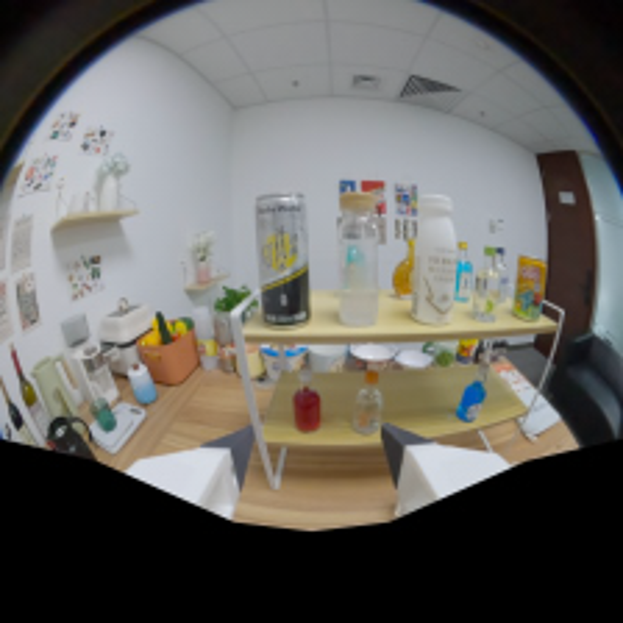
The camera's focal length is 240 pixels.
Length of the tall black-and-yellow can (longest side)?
13 centimeters
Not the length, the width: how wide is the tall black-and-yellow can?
5 centimeters
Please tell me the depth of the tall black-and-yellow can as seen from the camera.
24 centimeters
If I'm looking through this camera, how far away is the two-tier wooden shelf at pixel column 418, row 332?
24 centimeters
